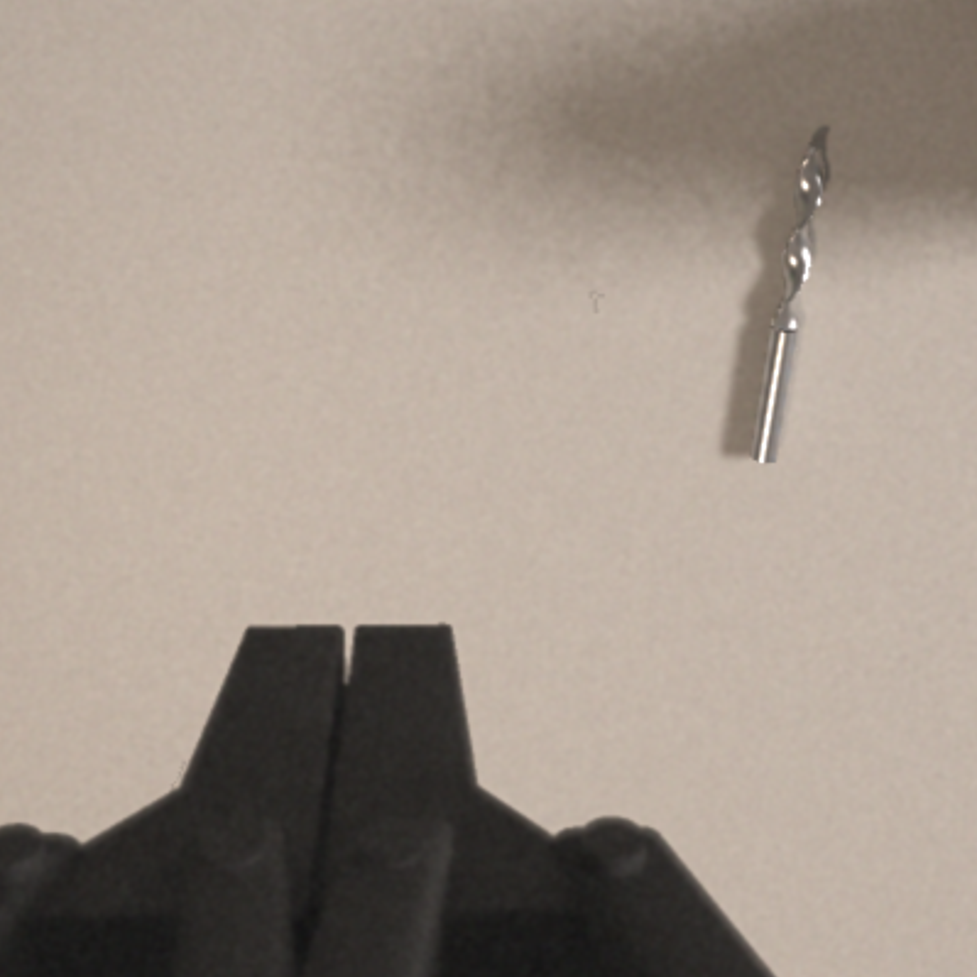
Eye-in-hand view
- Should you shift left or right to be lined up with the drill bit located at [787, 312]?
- Right
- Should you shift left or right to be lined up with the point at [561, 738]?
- Right
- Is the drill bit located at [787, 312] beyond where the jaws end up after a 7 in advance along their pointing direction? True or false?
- False
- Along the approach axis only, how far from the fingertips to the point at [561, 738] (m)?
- 0.118 m
